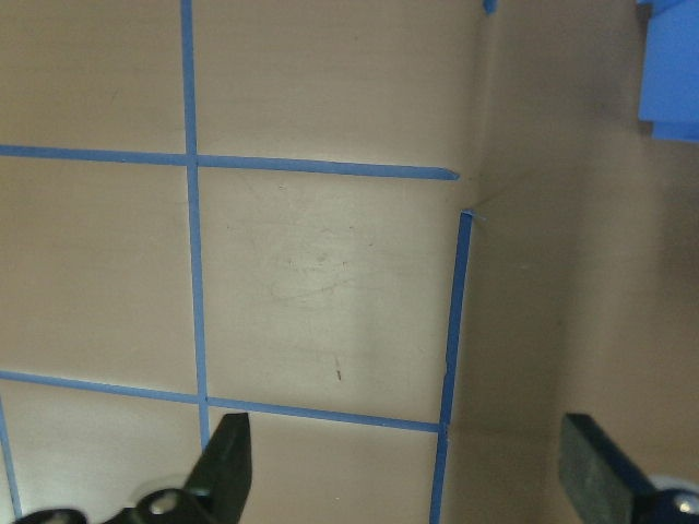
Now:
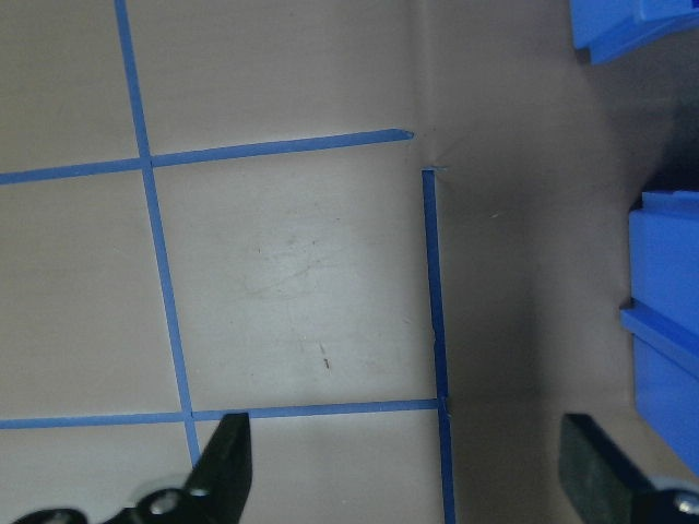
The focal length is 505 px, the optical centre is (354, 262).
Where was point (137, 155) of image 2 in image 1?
[183, 152]
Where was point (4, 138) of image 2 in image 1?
[57, 114]
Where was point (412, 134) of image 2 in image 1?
[457, 176]
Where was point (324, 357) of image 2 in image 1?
[338, 369]
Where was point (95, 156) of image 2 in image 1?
[143, 146]
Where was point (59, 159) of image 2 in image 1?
[108, 144]
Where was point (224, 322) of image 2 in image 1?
[247, 322]
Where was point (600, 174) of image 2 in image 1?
[637, 244]
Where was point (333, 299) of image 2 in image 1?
[354, 318]
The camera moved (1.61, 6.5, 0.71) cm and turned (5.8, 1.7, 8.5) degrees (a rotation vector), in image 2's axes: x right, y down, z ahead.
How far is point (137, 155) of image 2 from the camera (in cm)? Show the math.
Same point in image 1: (183, 152)
Lens distortion: small
With the camera's turn undone = (183, 152) rotated by (-5.8, -1.7, -8.5) degrees = (158, 231)
Parallax in y = 231 - 155 = 76 px
Pixels from centre = 231 - 262 = -31 px
Depth = (focal length · move down - pixels from centre · move ahead) / parallax = (505 · 6.5 - (-31) · 0.71) / 76 = (3282.5 - (-22.01)) / 76 = 3304.51 / 76 = 43.5 cm
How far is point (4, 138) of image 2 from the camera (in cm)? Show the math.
Same point in image 1: (57, 114)
Lens distortion: small
With the camera's turn undone = (57, 114) rotated by (-5.8, -1.7, -8.5) degrees = (28, 212)
Parallax in y = 212 - 138 = 74 px
Pixels from centre = 212 - 262 = -50 px
Depth = (focal length · move down - pixels from centre · move ahead) / parallax = (505 · 6.5 - (-50) · 0.71) / 74 = (3282.5 - (-35.5)) / 74 = 3318 / 74 = 44.8 cm
